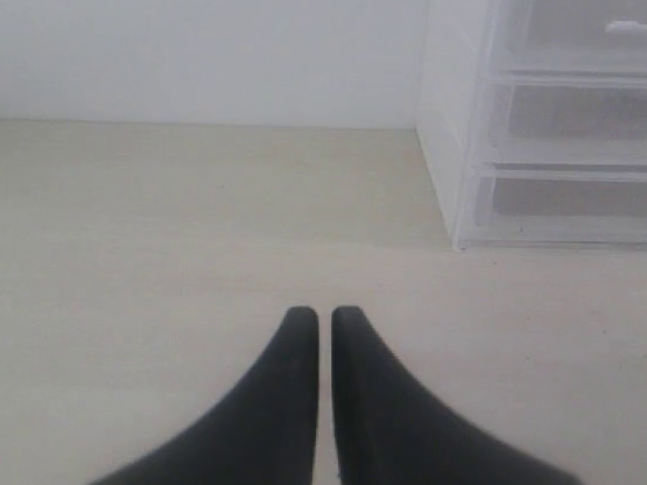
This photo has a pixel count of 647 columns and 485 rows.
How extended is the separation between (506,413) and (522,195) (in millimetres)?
187

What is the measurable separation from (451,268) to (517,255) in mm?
60

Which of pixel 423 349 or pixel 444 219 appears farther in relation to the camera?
pixel 444 219

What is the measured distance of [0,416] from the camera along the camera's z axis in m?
0.34

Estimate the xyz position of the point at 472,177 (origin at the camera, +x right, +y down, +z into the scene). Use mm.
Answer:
(116, -50, 442)

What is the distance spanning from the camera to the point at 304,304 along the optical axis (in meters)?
0.42

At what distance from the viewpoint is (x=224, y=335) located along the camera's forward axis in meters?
0.39

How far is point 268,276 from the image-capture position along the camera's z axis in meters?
0.45

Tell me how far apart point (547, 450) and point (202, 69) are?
0.52 m

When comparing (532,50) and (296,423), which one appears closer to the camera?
(296,423)

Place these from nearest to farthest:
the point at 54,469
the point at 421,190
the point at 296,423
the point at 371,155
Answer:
the point at 296,423 < the point at 54,469 < the point at 421,190 < the point at 371,155

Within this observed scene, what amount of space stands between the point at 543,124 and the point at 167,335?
0.31 meters

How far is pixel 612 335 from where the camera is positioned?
395 mm

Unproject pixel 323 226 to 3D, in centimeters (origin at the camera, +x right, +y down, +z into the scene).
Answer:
(0.0, -1.4, 50.5)

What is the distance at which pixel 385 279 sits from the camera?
0.44 m

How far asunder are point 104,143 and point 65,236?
18.7cm

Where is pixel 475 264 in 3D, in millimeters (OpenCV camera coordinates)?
(121, 17, 461)

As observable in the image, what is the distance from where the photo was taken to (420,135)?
648mm

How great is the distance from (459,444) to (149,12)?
64.4cm

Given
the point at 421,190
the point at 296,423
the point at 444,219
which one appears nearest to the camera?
the point at 296,423

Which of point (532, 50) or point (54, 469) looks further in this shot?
point (532, 50)

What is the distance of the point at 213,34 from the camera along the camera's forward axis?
62.4cm

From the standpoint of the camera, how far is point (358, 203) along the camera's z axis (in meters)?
0.54
